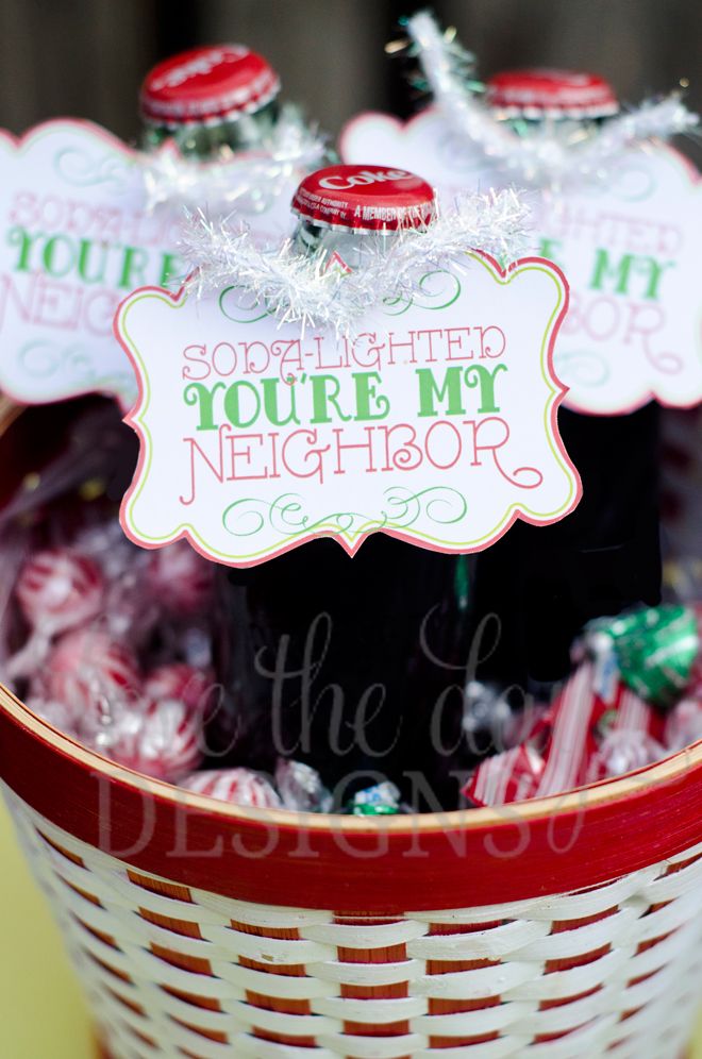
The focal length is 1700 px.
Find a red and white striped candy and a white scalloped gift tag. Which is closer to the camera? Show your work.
Red and white striped candy: pixel (572, 744), depth ≈ 40.7 cm
White scalloped gift tag: pixel (348, 417), depth ≈ 35.8 cm
Depths: 35.8 < 40.7
Closer to the camera: white scalloped gift tag
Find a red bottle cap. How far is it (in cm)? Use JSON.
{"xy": [365, 199], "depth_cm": 35.0}
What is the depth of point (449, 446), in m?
0.36
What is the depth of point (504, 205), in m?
0.36
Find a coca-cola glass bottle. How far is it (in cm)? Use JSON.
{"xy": [364, 607], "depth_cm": 39.6}
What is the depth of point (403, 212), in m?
0.35
